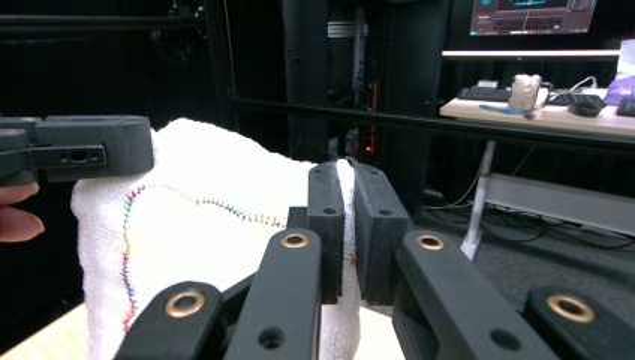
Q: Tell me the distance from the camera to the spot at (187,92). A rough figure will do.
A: About 4 feet.
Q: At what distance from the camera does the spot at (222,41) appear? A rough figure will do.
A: About 4 feet.
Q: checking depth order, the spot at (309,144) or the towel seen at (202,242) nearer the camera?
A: The towel seen at (202,242).
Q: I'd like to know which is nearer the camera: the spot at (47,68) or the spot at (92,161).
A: The spot at (92,161).
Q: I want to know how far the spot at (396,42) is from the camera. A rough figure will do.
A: About 6 feet.
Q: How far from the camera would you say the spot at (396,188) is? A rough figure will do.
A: About 6 feet.
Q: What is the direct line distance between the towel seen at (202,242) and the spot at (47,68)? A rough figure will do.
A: About 4 feet.
